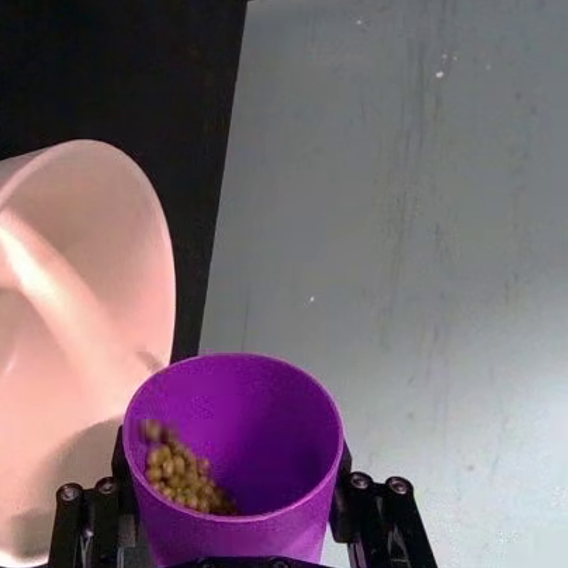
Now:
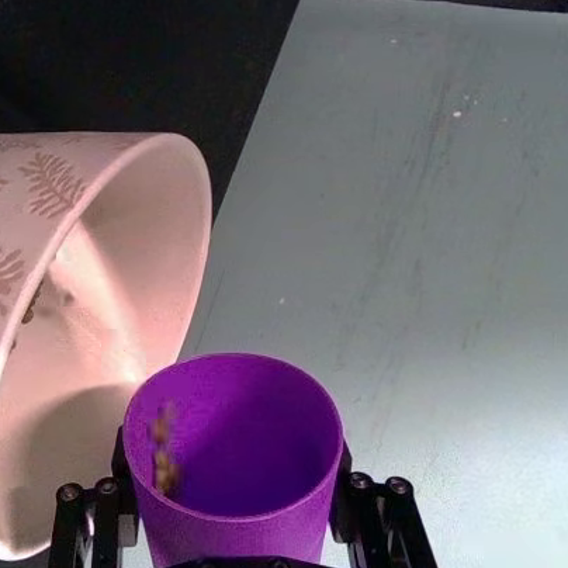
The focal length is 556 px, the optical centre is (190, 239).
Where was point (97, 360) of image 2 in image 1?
[97, 380]
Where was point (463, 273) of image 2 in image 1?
[486, 227]
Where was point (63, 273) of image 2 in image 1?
[45, 302]
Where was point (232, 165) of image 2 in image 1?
[218, 178]
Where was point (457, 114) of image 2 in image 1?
[440, 74]
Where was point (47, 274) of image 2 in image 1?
[30, 307]
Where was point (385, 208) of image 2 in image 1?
[392, 183]
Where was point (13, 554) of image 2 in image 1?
[18, 561]
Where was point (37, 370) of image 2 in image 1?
[37, 398]
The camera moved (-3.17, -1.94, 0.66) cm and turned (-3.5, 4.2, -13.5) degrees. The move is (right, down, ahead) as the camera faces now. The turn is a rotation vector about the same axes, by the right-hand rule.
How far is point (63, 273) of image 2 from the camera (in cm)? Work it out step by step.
In image 1: (45, 302)
Lens distortion: small
With the camera's turn undone = (45, 302) rotated by (3.5, -4.2, 13.5) degrees = (-6, 228)
Disparity in x = -6 - 63 = -69 px
Pixels from centre = -6 - 190 = -196 px
Depth = (focal length * move right - pixels from centre * move ahead) / disparity = (556 * (-3.17) - (-196) * 0.66) / (-69) = (-1762.52 - (-129.36)) / (-69) = -1633.16 / (-69) = 23.7 cm
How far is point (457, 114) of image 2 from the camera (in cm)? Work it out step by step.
In image 1: (440, 74)
Lens distortion: small
With the camera's turn undone = (440, 74) rotated by (3.5, -4.2, 13.5) degrees = (431, 100)
Disparity in x = 431 - 457 = -26 px
Pixels from centre = 431 - 190 = 241 px
Depth = (focal length * move right - pixels from centre * move ahead) / disparity = (556 * (-3.17) - 241 * 0.66) / (-26) = (-1762.52 - 159.06) / (-26) = -1921.58 / (-26) = 73.9 cm
